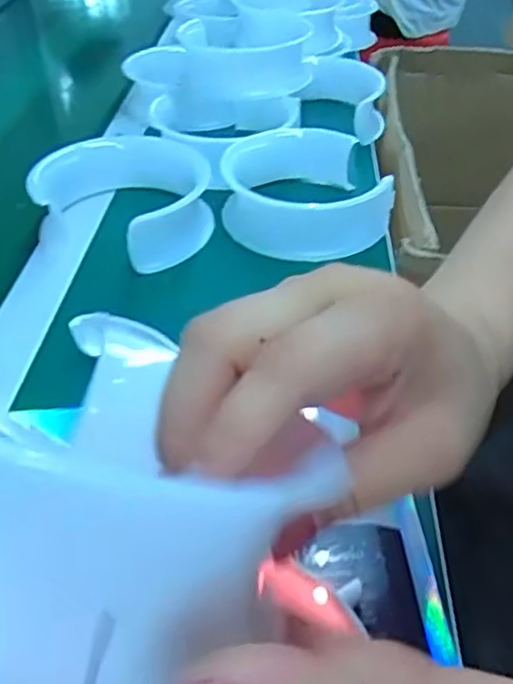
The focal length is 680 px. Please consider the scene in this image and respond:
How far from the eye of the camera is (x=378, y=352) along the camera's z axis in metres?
0.189

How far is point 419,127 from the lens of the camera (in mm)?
916

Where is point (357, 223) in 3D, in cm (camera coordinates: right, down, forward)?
(8.6, -10.1, 57.0)

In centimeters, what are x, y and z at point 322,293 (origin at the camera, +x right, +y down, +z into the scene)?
(1.9, -1.4, 19.9)

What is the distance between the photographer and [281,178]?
644mm

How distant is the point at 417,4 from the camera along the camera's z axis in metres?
1.701

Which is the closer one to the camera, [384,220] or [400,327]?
[400,327]

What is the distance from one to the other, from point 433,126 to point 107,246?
54.6cm

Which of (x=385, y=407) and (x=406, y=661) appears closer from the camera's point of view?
(x=406, y=661)

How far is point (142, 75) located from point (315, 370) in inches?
26.22

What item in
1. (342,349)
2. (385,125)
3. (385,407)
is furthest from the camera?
(385,125)

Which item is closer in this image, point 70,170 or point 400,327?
point 400,327

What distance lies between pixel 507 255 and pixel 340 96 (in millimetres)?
545

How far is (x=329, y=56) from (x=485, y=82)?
0.802ft

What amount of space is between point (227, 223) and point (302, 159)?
11.3 cm

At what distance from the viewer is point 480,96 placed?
0.885 metres

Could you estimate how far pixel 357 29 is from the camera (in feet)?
3.059

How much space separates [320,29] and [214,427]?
2.299 feet

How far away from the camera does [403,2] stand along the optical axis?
66.54 inches

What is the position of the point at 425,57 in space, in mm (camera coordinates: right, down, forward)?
(223, -378, 859)

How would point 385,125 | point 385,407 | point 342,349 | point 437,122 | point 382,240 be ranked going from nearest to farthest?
point 342,349
point 385,407
point 382,240
point 385,125
point 437,122

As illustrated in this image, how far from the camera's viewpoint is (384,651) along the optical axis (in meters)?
0.190

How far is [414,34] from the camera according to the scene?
180.3cm
